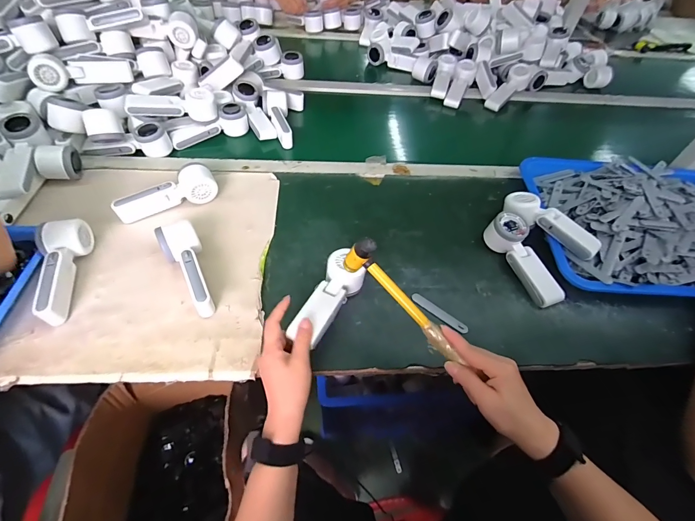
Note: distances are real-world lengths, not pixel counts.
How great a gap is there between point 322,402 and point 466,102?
92.6cm

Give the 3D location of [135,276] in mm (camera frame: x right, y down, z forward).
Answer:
(-336, 26, 540)

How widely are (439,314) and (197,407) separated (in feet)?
2.59

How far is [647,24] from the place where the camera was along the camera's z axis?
1.48 meters

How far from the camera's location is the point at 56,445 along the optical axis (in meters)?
0.58

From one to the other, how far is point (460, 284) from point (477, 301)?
38mm

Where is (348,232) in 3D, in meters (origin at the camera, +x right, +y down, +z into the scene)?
(0.001, -0.051, 0.626)

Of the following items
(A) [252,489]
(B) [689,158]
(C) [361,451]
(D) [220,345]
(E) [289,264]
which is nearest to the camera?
(A) [252,489]

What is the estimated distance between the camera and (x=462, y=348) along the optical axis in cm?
39.3

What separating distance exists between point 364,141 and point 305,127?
1.120 feet

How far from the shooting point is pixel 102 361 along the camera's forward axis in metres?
0.46

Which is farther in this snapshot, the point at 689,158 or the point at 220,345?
the point at 689,158

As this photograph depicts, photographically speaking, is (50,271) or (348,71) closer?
(50,271)

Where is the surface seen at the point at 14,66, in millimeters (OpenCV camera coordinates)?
(-649, -379, 664)

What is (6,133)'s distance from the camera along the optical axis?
1.993ft

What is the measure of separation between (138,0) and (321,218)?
0.70 m

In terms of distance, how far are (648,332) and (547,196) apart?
28.9 centimetres

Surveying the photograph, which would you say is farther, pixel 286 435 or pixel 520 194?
pixel 520 194

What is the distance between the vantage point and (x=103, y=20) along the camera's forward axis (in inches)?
27.58

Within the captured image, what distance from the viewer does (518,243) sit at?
0.59m

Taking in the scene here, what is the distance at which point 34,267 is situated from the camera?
1.651ft

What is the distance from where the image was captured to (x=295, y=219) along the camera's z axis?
25.02 inches

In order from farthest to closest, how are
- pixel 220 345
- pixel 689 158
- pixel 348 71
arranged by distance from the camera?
pixel 348 71 → pixel 689 158 → pixel 220 345
